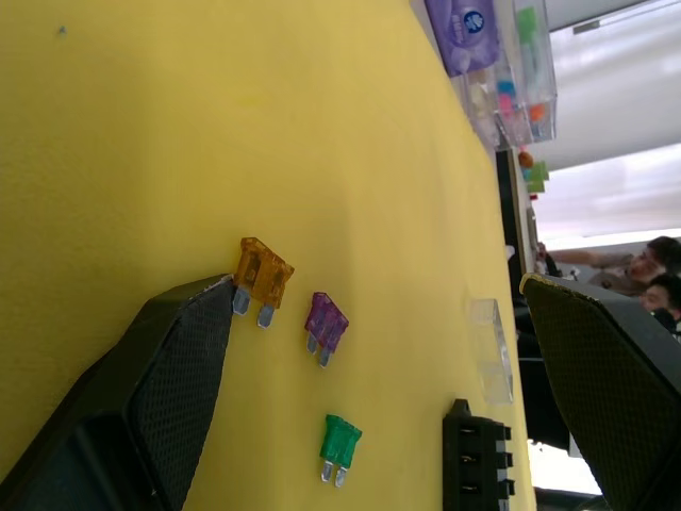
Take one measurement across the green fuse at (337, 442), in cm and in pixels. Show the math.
True size ≈ 1.9 cm
Endpoints: (324, 481), (345, 420)
Size in pixels = √((345 − 324)² + (481 − 420)²) = 65 px
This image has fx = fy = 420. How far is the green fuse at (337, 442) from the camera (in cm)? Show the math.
Depth = focal length × true size / size in pixels = 420 × 1.9 / 65 = 12.3 cm
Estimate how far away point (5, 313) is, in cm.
6.0
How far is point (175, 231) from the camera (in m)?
0.088
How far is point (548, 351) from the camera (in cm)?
8.9
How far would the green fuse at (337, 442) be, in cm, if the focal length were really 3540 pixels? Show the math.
Depth = focal length × true size / size in pixels = 3540 × 1.9 / 65 = 103.5 cm
